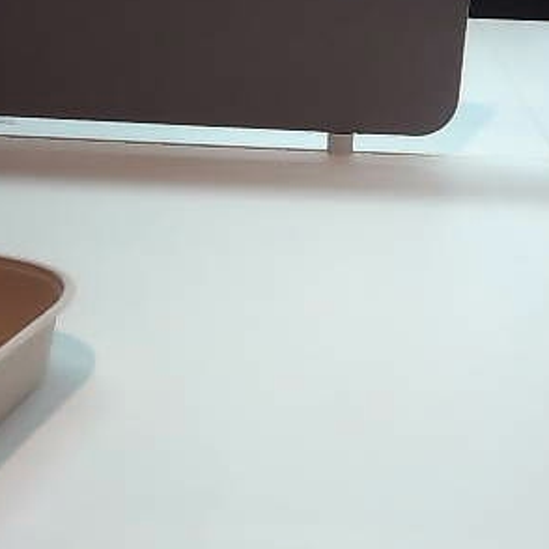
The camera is 0.245 meters above the table.
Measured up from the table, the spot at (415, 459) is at 0.000 meters.
